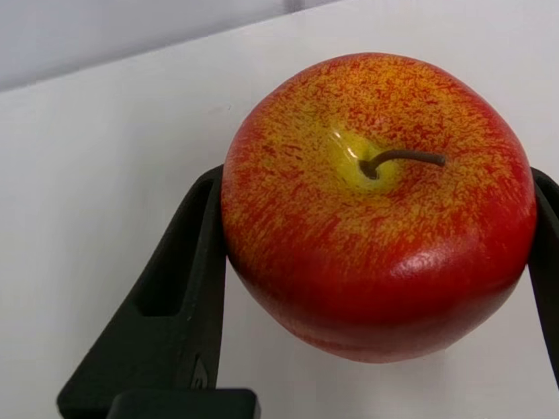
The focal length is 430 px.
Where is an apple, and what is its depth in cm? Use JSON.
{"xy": [380, 215], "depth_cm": 8.4}
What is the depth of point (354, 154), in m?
0.094
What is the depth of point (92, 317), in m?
0.181
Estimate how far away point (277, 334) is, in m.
0.176
